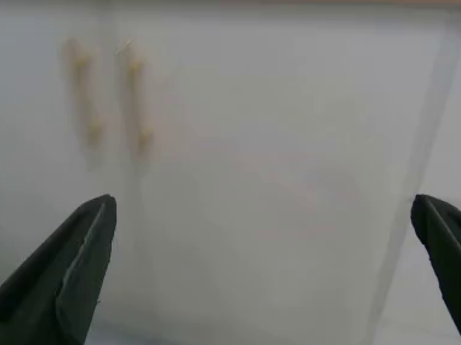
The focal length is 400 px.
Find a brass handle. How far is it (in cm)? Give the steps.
Position in the image: (81, 59)
Opposite edges: (76, 40), (96, 142)
Span in the image = sqrt((96 - 76)**2 + (142 - 40)**2) = 104 px
Actual span ~ 16.2 cm
Depth = focal length * actual span / span in the image = 400 * 16.2 / 104 = 62.3 cm
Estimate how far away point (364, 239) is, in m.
0.602
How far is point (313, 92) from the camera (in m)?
0.505
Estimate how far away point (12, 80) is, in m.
0.663
